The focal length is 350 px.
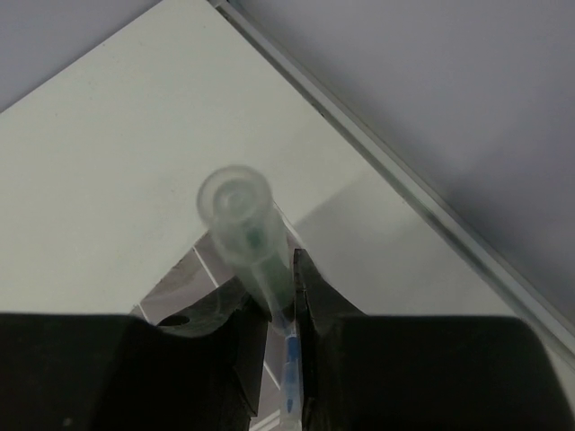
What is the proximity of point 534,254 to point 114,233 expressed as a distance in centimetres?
35.2

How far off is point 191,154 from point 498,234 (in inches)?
11.02

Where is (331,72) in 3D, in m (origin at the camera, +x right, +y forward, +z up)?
(0.036, 0.348, 0.139)

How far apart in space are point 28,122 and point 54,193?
95 mm

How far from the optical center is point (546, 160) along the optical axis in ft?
0.672

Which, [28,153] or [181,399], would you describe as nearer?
[181,399]

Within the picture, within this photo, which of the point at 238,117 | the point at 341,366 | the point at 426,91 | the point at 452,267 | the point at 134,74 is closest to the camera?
the point at 341,366

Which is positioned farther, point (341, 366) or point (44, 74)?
point (44, 74)

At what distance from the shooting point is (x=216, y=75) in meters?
0.357

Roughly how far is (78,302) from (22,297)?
5.7 cm

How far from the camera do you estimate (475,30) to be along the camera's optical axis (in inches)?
7.35

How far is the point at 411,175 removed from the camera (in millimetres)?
336

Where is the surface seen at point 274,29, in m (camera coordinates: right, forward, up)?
(-0.023, 0.384, 0.201)

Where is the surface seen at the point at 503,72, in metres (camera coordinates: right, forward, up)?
(0.113, 0.189, 0.076)

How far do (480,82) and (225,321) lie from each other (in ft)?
0.682

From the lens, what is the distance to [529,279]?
0.942ft

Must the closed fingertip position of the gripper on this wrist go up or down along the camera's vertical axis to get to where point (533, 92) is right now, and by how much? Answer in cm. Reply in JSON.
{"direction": "up", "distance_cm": 8.3}

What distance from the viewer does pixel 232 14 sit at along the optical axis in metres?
0.394

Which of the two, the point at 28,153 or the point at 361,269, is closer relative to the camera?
the point at 361,269

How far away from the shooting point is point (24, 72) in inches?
14.39

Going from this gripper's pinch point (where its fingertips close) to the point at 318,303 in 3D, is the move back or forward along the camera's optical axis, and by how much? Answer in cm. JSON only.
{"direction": "back", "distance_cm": 6.0}

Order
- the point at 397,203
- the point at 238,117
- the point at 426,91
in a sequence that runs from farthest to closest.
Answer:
the point at 238,117 > the point at 397,203 > the point at 426,91

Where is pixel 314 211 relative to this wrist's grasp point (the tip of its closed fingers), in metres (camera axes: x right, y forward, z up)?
(0.022, 0.153, 0.020)

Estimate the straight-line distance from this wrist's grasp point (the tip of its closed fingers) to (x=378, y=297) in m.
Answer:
0.152

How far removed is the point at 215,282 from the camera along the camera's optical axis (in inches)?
7.19

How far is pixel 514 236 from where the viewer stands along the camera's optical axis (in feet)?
0.901

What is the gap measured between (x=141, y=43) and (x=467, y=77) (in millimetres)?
338
